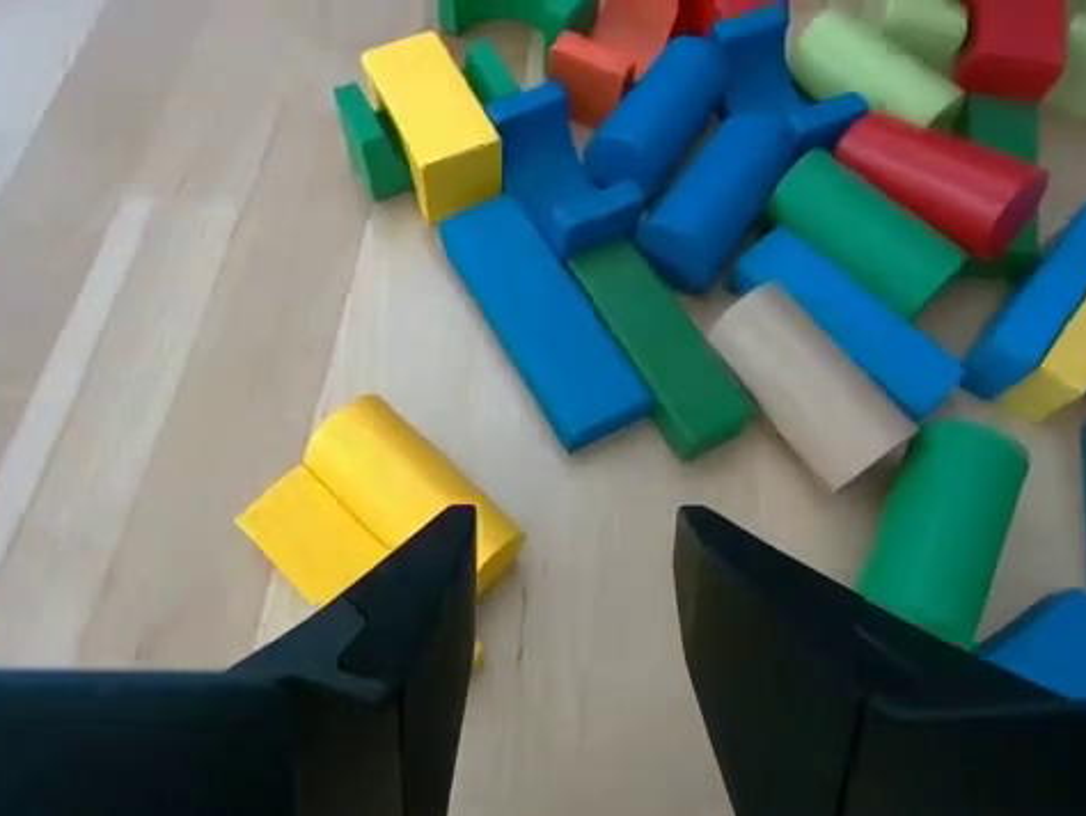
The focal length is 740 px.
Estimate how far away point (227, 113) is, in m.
0.295
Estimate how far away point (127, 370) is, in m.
0.246
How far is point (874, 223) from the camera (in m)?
0.237
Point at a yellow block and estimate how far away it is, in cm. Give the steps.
Location: (415, 79)
Edge pixels: (402, 136), (477, 103)
Span in pixels = √((477 − 402)² + (136 − 103)²) = 82 px
Real span ≈ 2.9 cm
Distance from the camera = focal length × real span / span in pixels = 740 × 2.9 / 82 = 26.2 cm
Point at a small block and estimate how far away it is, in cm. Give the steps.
Location: (303, 528)
Edge pixels: (279, 569), (342, 506)
Span in pixels = √((342 − 279)² + (569 − 506)²) = 89 px
Real span ≈ 2.4 cm
Distance from the camera = focal length × real span / span in pixels = 740 × 2.4 / 89 = 20.0 cm
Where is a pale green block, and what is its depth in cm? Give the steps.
Location: (846, 58)
Edge pixels: (796, 41), (957, 106)
Span in pixels = √((957 − 796)² + (106 − 41)²) = 174 px
Real span ≈ 6.2 cm
Distance from the camera = focal length × real span / span in pixels = 740 × 6.2 / 174 = 26.4 cm
